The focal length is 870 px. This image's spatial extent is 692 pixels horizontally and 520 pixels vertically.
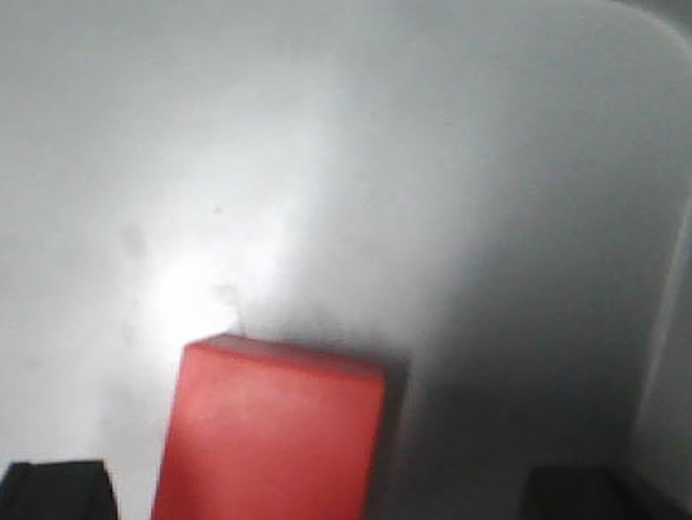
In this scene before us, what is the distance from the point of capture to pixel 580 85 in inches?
7.20

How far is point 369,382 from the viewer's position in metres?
0.147

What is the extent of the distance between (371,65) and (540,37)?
0.113 ft

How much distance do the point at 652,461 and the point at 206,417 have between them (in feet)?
0.291

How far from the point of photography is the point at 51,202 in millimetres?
191

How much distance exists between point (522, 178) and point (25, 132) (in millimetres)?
107

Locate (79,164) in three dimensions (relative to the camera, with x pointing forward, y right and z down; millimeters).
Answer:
(190, -58, -21)

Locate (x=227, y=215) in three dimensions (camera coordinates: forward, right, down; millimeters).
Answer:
(187, -25, -10)

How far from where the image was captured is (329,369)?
15.0 centimetres

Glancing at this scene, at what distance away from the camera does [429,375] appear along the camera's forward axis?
0.184 m

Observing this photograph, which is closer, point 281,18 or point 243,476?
point 243,476

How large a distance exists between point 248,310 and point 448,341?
43 mm

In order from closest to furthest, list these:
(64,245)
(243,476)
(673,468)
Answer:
(243,476) → (673,468) → (64,245)

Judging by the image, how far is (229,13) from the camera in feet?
0.616

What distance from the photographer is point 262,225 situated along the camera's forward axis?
18.7 centimetres

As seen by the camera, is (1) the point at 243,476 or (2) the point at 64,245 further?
(2) the point at 64,245

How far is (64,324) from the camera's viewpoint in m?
0.190

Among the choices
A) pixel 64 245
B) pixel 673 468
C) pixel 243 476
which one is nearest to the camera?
pixel 243 476

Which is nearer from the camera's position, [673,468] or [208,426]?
[208,426]

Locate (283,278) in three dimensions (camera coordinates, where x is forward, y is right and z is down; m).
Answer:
(0.186, -0.013, 0.004)

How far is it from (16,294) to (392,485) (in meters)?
0.092

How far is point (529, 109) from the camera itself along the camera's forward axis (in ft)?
0.602

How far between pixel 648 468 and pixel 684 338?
1.04 inches
